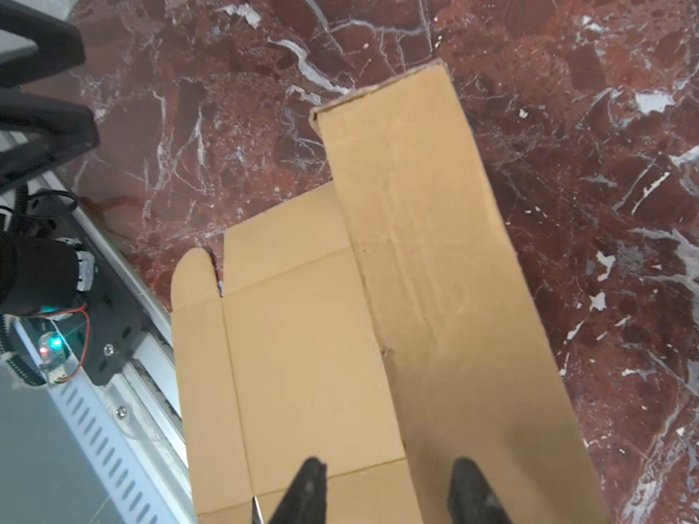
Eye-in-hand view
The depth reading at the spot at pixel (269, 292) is 0.33 meters.
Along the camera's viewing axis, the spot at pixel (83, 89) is 0.45 meters out.
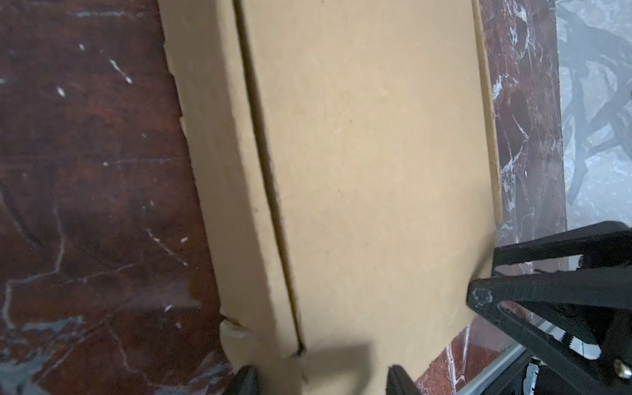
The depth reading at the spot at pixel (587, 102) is 0.51 meters.
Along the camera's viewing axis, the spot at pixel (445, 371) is 0.21 meters out.
